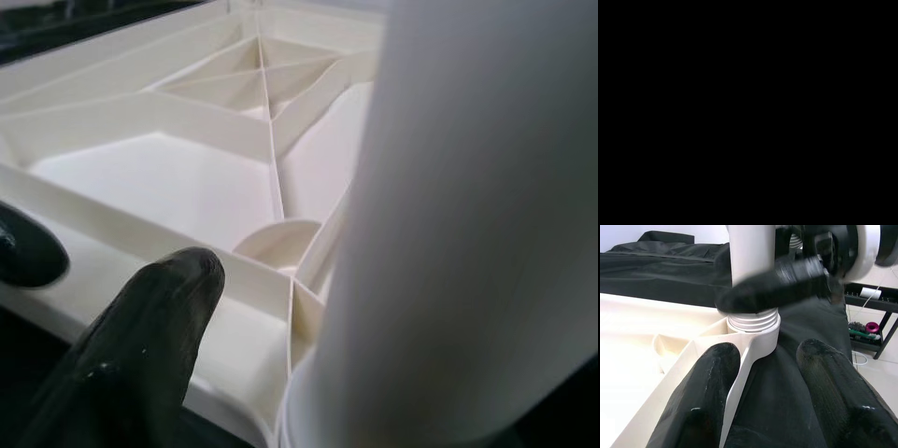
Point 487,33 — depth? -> Around 5.1 cm
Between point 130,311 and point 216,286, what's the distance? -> Around 2.4 cm
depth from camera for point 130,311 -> Around 6.5 cm
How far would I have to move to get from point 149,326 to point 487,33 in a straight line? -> Around 6.9 cm
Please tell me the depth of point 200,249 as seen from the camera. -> Around 9.5 cm
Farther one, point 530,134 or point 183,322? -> Point 183,322
